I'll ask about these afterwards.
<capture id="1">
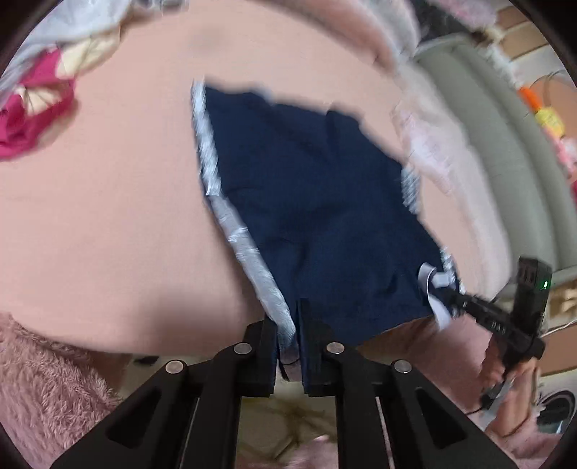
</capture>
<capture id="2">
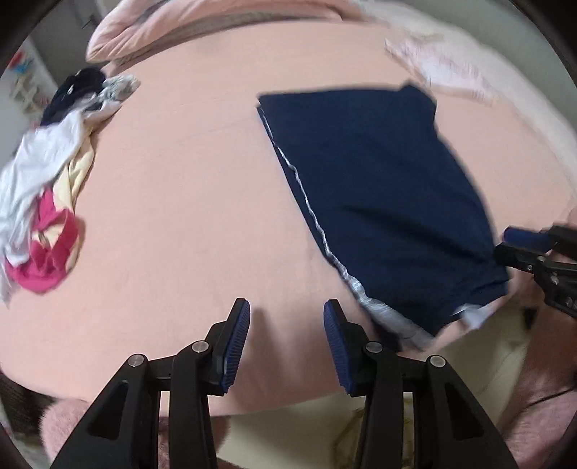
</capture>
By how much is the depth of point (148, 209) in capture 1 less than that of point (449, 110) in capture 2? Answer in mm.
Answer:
144 mm
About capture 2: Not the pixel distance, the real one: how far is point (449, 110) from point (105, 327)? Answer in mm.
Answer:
Approx. 611 mm
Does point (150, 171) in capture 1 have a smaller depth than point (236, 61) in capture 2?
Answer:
Yes
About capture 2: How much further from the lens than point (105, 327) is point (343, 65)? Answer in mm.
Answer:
Approx. 153 mm
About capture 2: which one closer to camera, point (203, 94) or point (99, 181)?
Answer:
Point (99, 181)
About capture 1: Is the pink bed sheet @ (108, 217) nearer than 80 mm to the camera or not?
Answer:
No
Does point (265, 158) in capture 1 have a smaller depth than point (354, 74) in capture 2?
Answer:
Yes
